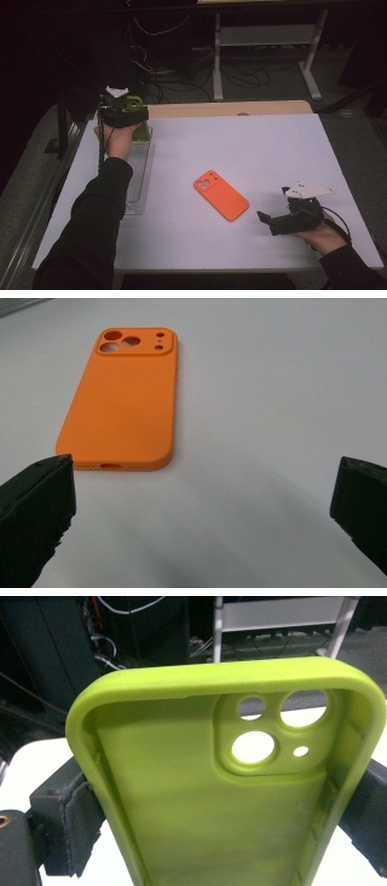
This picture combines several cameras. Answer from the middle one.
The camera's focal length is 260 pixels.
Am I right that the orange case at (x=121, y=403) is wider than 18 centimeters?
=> nope
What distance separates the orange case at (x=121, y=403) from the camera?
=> approximately 18.8 centimeters
